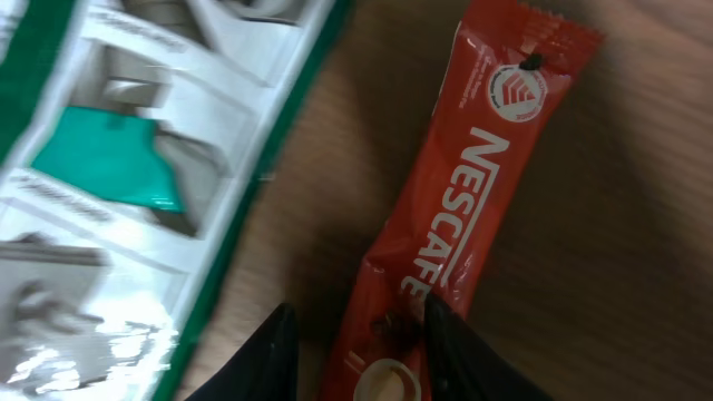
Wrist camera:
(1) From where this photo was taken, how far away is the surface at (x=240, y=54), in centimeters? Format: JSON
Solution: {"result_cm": 10.0}
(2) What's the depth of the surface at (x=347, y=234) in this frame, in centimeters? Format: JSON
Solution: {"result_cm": 10.3}
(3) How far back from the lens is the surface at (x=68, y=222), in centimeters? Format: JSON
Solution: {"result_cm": 9.0}
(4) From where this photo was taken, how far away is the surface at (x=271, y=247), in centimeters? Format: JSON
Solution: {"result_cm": 10.1}
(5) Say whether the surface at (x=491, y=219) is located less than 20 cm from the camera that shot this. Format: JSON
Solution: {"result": true}
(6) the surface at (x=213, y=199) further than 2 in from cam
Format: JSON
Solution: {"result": true}
